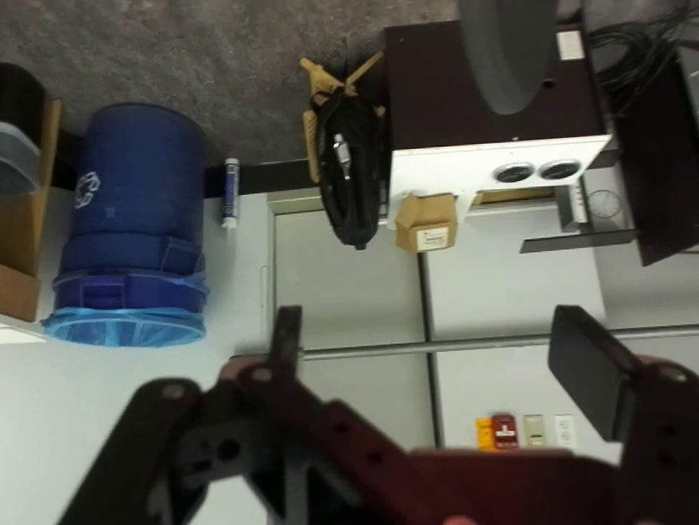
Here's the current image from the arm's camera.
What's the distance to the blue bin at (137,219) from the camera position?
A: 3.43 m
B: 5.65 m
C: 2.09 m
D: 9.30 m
C
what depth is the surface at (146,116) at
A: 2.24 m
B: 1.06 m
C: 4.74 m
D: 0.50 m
A
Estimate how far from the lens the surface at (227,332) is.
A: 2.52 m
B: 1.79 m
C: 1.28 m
A
